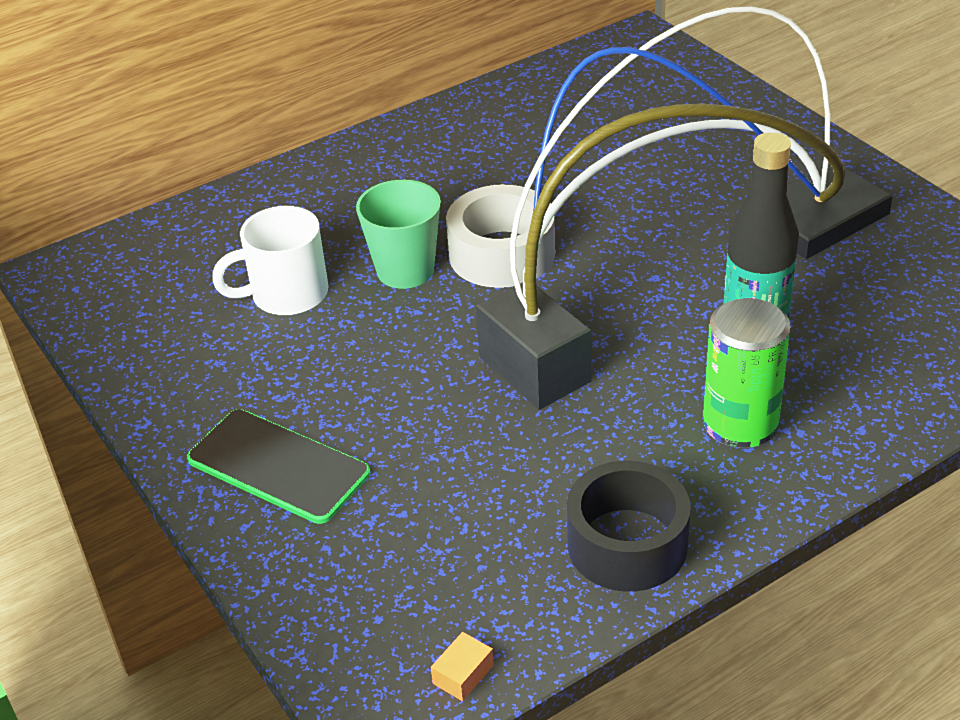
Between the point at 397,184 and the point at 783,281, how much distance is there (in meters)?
0.41

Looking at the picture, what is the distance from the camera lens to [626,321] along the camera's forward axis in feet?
4.60

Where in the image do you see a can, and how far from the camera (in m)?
(745,372), 1.202 m

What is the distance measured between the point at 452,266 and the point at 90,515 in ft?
2.03

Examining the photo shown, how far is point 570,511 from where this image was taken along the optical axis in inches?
45.61

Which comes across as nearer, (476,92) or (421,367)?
(421,367)

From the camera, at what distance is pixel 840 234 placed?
57.76 inches

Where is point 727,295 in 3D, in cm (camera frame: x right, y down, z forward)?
(22.3, -5.8, 130.6)

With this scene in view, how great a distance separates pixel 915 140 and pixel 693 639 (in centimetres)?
131.0

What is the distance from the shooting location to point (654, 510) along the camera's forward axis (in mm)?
1207

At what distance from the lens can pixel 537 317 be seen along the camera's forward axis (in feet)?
4.28

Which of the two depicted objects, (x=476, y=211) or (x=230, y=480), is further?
(x=476, y=211)

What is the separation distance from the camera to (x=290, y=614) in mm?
1157

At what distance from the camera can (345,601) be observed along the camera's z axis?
45.81 inches

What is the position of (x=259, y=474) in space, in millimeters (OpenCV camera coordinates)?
(-192, 100, 1263)

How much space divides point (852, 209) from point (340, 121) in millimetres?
588

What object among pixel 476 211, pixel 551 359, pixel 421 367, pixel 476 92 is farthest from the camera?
pixel 476 92

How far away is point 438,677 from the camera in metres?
1.09
